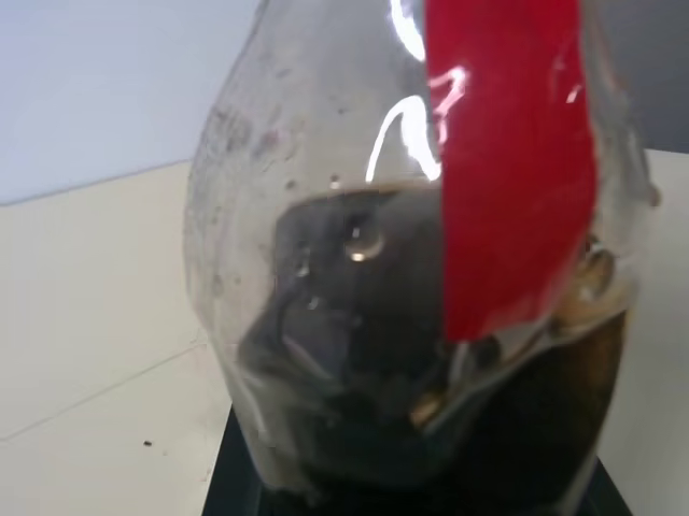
The actual distance between the spot at pixel (284, 296) and the spot at pixel (23, 204) is close to forty-seven centimetres.
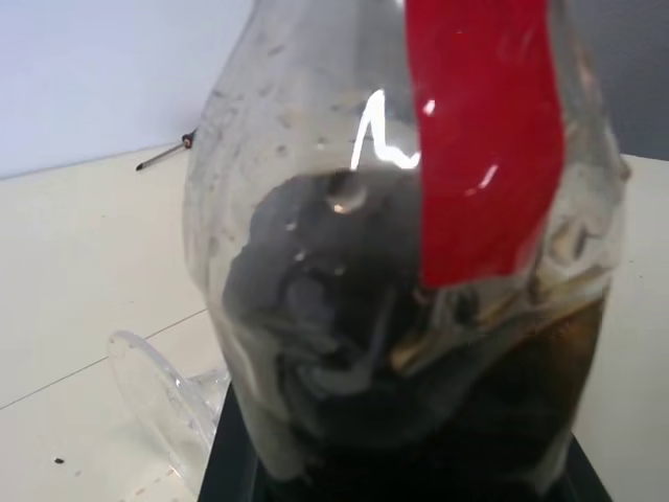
The actual distance between the spot at pixel (54, 381) and the spot at pixel (119, 483) is close to seven centimetres.
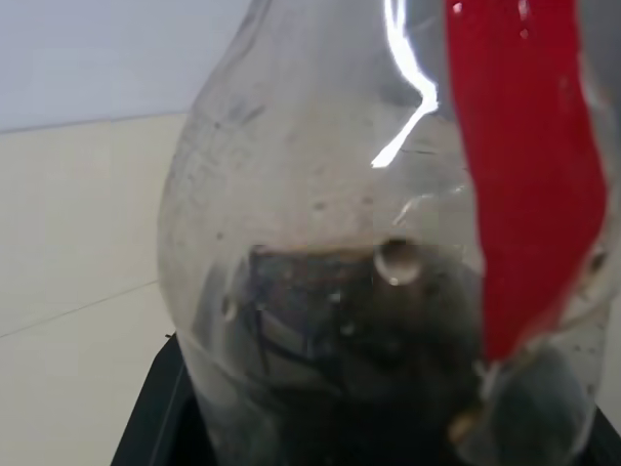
The actual distance between the spot at pixel (115, 255) and the spot at pixel (88, 316) is close to six centimetres.
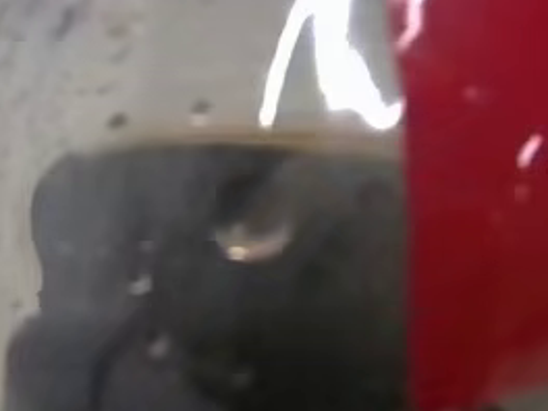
The actual distance between the bottle at (382, 297) and the spot at pixel (218, 185) is close to four centimetres.
